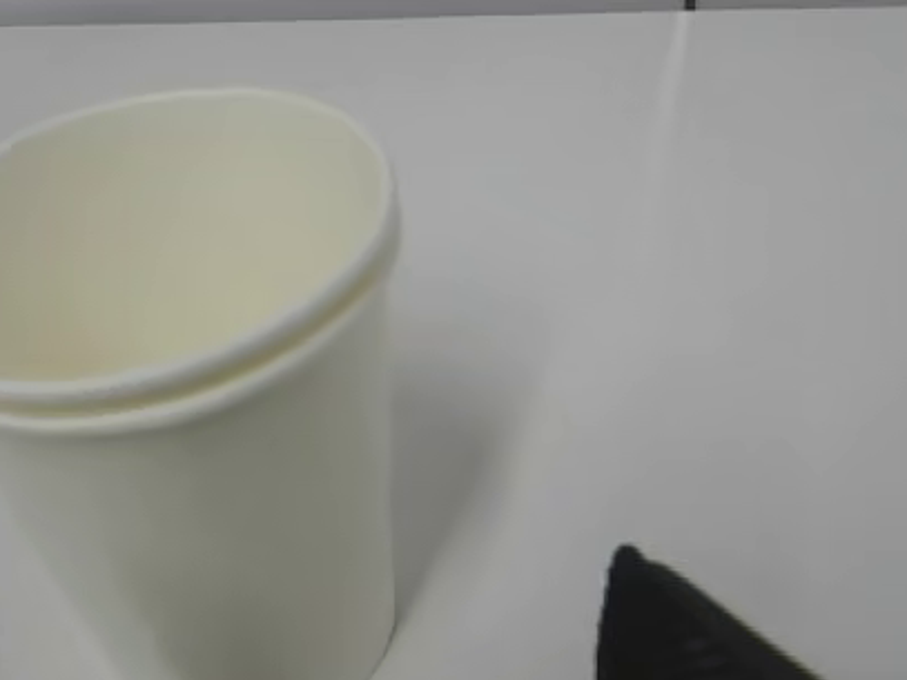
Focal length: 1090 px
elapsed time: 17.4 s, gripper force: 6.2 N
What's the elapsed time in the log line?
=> 17.4 s
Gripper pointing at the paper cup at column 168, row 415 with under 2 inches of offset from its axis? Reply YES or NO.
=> YES
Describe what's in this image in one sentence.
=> An open, off-white cup-like container stands on a plain light grey surface at the left, with a blurry dark object poking in at the bottom right.
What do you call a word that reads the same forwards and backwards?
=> It's called a palindrome.
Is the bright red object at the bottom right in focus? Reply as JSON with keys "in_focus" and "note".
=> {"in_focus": false, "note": "The object at the bottom right is black, not bright red, and it looks blurry."}
